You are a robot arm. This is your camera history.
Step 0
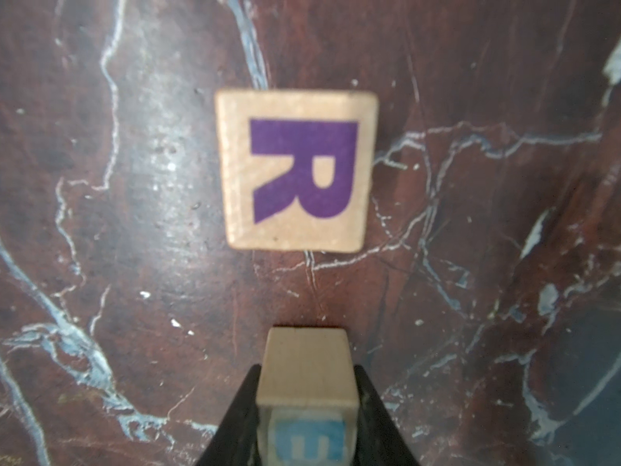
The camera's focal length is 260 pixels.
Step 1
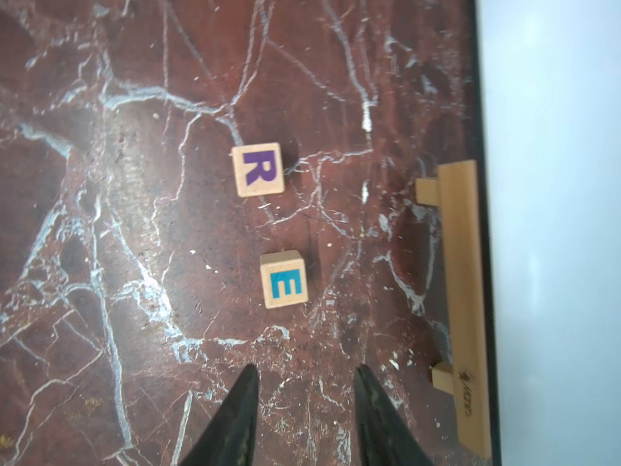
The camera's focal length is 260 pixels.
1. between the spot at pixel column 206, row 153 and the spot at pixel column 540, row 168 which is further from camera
spot at pixel column 206, row 153
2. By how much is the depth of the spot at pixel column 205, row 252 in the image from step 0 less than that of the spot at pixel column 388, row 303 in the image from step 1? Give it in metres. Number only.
0.137
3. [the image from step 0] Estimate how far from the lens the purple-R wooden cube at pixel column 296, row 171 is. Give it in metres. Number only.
0.050
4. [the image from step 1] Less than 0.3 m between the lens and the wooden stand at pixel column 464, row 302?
Yes
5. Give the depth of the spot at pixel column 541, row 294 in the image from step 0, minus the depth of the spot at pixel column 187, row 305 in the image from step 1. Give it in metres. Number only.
-0.095
